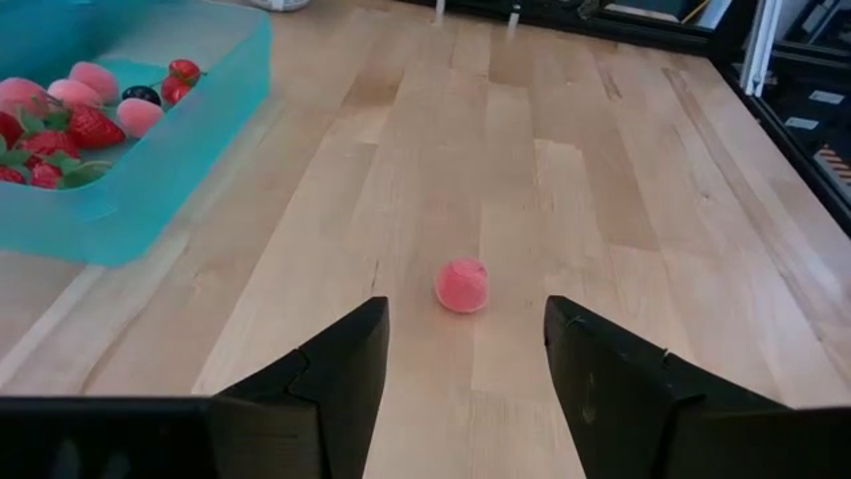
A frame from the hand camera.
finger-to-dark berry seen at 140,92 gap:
366mm
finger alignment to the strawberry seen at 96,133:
left 256mm, up 25mm
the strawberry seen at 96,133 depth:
313mm
